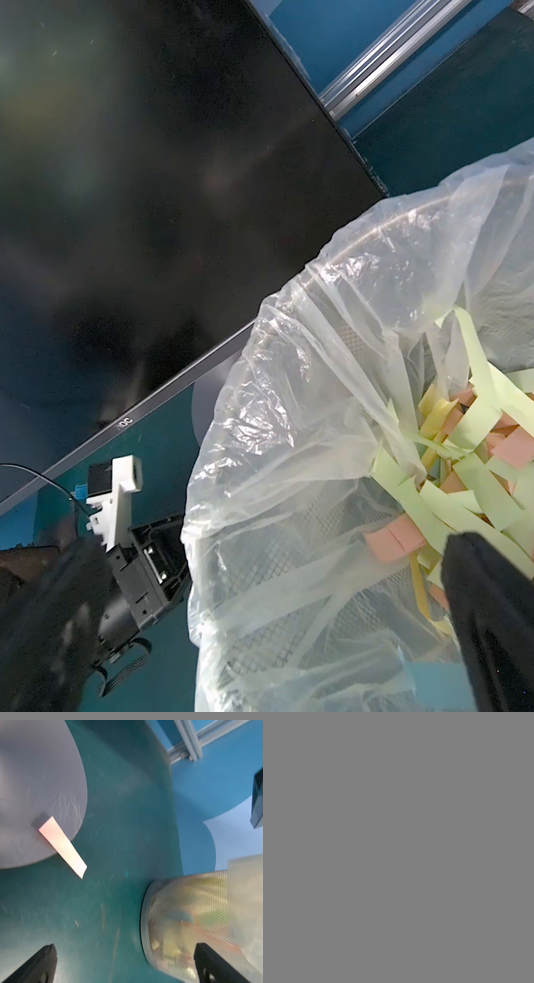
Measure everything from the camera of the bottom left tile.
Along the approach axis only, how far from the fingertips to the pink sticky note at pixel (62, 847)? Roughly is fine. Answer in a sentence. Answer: The forward offset of the pink sticky note at pixel (62, 847) from the gripper's fingertips along the tool axis is 8 cm.
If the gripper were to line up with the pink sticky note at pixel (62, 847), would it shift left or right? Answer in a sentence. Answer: The lateral correction needed for the pink sticky note at pixel (62, 847) is to the left.
